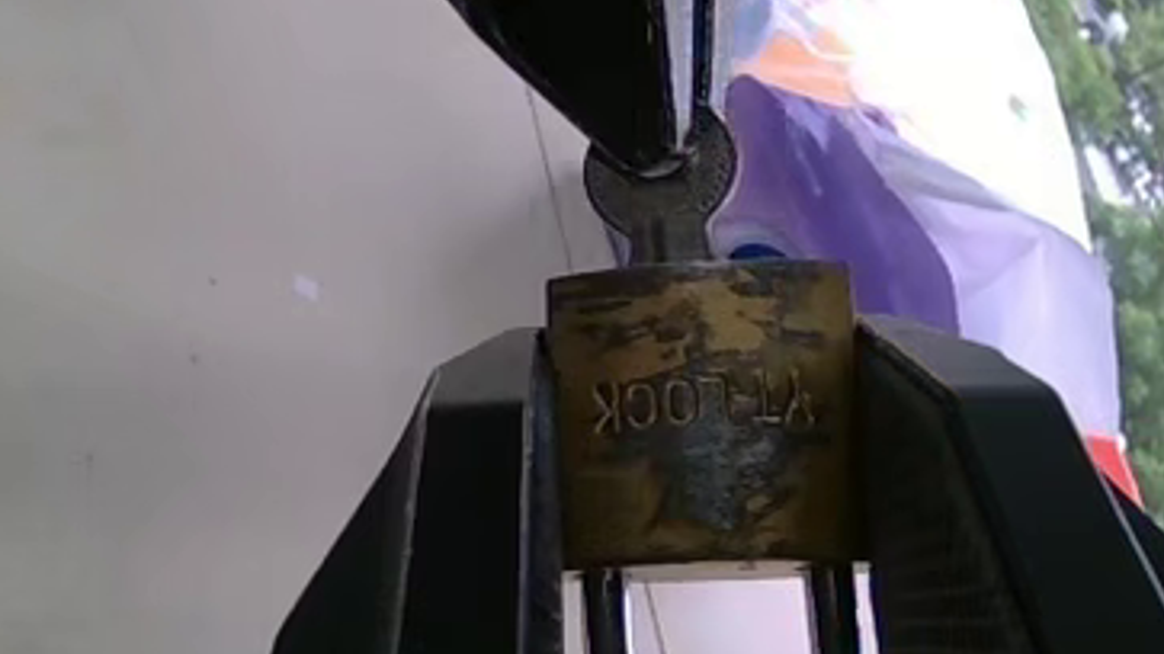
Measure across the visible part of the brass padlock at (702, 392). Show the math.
Actual size ≈ 2.2 cm
Edge pixels: (698, 266), (709, 558)
Size in pixels = √((709 − 698)² + (558 − 266)²) = 292 px
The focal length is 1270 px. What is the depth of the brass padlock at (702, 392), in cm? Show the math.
Depth = focal length × actual size / size in pixels = 1270 × 2.2 / 292 = 9.6 cm
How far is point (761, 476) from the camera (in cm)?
9.3
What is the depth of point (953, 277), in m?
0.301
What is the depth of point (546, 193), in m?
0.390
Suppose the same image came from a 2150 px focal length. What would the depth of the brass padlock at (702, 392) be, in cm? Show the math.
Depth = focal length × actual size / size in pixels = 2150 × 2.2 / 292 = 16.2 cm
